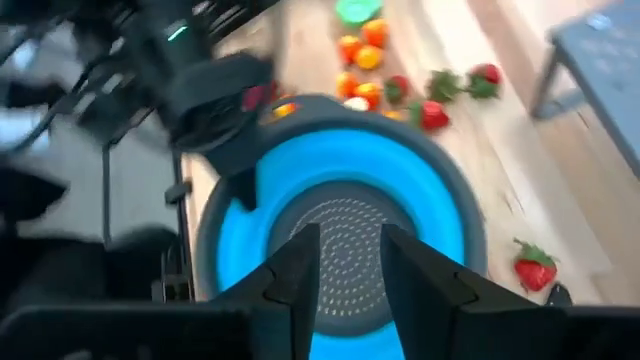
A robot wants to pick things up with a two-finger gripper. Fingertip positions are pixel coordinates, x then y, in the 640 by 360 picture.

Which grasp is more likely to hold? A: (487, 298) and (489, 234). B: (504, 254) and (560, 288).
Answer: B

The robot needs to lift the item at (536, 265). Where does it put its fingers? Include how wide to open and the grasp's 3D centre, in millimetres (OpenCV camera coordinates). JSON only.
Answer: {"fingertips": [[529, 235], [534, 303]], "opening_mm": 62, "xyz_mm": [201, 83, 306]}

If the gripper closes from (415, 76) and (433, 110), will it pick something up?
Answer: No

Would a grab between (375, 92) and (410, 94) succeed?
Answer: No

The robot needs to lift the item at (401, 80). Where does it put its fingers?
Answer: [[387, 76], [402, 110]]

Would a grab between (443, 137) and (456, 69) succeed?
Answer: Yes

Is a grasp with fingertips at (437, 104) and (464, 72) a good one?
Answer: No

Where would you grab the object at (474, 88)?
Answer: [[417, 95], [499, 101]]

